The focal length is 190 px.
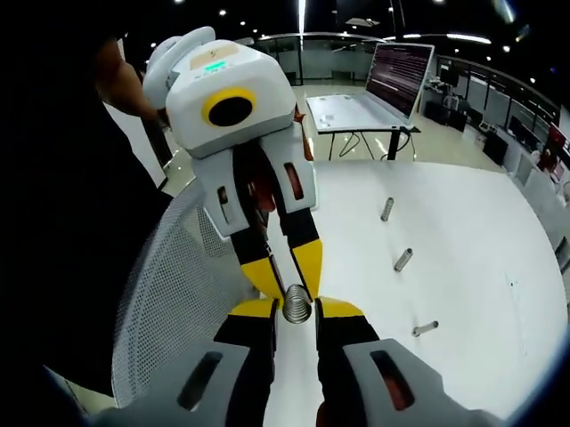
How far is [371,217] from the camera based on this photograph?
1.237ft

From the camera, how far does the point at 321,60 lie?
4030mm

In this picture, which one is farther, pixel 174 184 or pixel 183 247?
pixel 174 184

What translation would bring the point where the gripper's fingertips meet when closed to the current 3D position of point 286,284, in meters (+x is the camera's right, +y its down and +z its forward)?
(-0.014, 0.048, 0.171)

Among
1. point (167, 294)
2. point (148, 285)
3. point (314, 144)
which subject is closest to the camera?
point (148, 285)

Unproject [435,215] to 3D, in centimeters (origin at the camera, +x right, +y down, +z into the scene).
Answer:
(34.7, -0.5, 36.0)

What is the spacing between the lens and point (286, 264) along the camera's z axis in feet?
1.059

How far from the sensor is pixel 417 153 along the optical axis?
2059 millimetres

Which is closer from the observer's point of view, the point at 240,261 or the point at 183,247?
the point at 240,261

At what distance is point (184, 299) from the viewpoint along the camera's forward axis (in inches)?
8.26

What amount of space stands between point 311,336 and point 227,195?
0.229 metres

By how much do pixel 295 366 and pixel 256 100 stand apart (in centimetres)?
29.4

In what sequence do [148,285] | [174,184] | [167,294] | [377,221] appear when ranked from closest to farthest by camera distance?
[148,285]
[167,294]
[377,221]
[174,184]

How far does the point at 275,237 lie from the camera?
367 millimetres

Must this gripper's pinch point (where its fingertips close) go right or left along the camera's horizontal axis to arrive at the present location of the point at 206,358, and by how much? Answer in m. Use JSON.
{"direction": "left", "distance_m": 0.035}

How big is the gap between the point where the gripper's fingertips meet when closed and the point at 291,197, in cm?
7.6

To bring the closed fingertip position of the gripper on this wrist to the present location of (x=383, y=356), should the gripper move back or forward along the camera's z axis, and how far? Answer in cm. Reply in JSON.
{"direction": "back", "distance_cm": 7.7}

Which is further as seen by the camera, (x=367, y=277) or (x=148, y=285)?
(x=367, y=277)

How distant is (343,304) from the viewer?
0.308 ft

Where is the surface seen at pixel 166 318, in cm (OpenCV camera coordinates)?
(-16.3, 13.2, 17.8)

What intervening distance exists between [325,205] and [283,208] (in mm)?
298

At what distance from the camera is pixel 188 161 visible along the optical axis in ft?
7.809

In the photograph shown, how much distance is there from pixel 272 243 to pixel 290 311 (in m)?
0.248

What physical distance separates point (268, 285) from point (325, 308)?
0.156 feet

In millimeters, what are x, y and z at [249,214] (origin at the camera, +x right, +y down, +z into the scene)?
(-30, -2, 130)

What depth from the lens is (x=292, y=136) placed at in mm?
123
